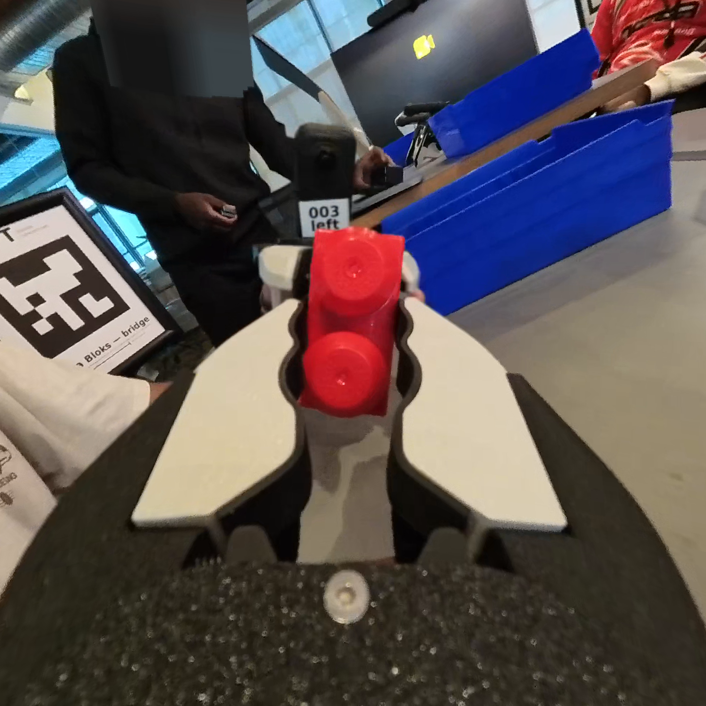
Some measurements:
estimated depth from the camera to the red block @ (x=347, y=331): 12.2 cm.
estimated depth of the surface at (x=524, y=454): 7.4 cm.
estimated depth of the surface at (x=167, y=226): 95.8 cm.
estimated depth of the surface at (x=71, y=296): 61.0 cm.
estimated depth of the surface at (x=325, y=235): 11.4 cm.
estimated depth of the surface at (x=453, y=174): 73.7 cm.
